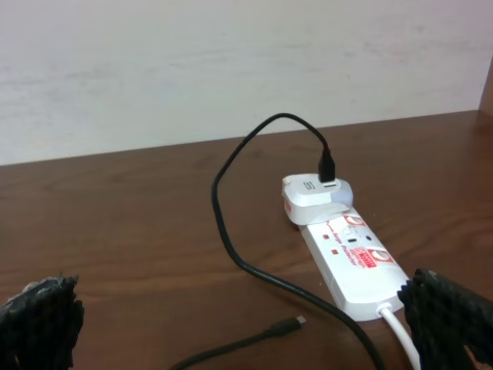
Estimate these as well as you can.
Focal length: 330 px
How far apart are the jaw tips and the socket at x=352, y=256?

23.9 cm.

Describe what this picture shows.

A white power strip with a white adapter and a black cable plugged into it sits on a brown wooden surface in front of a pale wall, with dark gripper fingers at the lower edges.

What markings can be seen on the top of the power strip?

The white power strip has red printed labels on it.

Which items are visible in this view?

A white power strip with a white adapter plugged in, black cables, a brown wooden surface, a pale wall and dark gripper fingers are in view.

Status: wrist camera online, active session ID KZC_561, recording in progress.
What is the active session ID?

KZC_561

